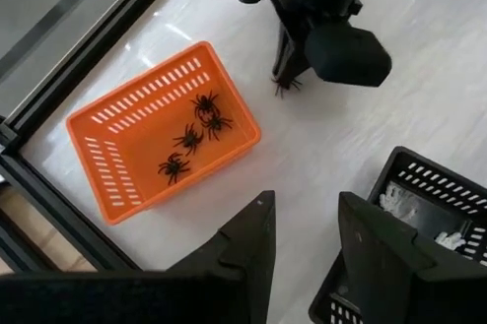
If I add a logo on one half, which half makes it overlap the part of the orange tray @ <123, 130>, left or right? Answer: Left
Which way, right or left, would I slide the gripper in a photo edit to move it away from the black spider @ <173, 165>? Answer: Right
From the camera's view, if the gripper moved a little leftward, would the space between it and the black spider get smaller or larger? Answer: Smaller
